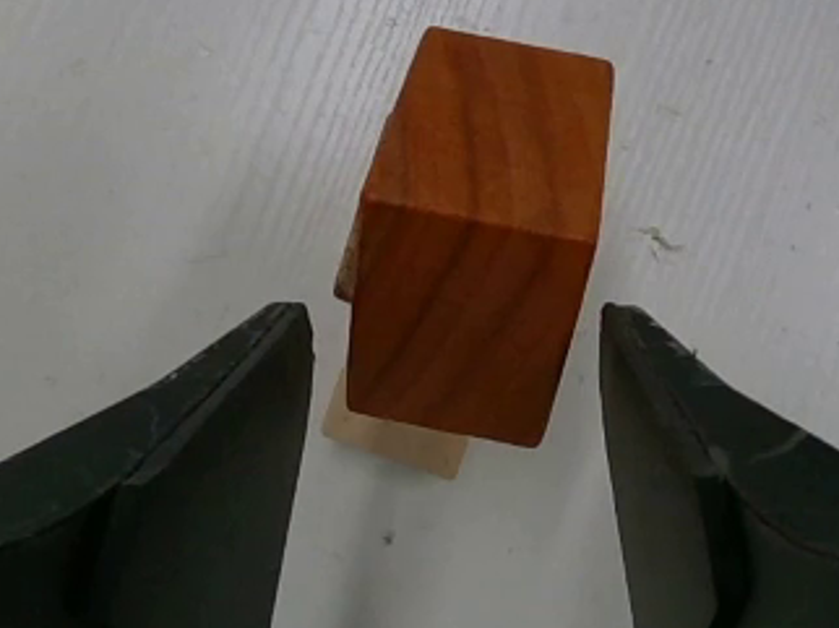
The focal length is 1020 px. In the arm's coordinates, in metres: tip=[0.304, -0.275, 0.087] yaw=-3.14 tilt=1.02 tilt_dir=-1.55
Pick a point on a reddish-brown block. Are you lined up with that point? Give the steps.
Reddish-brown block: pixel (475, 230)
Going straight down, the gripper lands at: (446, 328)
Error right in the picture: about 0.006 m
Error up in the picture: about 0.011 m
Picture right, in the arm's axes = (cos(yaw), sin(yaw)) = (cos(-3.14), sin(-3.14)) = (-1.000, -0.002)
Picture up, in the arm's axes = (-sin(yaw), cos(yaw)) = (0.002, -1.000)
Move = error right * picture right + error up * picture up = 0.006 * (-1.000, -0.002) + 0.011 * (0.002, -1.000) = (-0.006, -0.011) m
Target = tip + move = (0.304, -0.275) + (-0.006, -0.011) = (0.298, -0.286) m
Distance to move = sqrt((-0.006)^2 + (-0.011)^2) = 0.013 m
Lined up (within 0.02 m)? 0.013 < 0.02, so yes
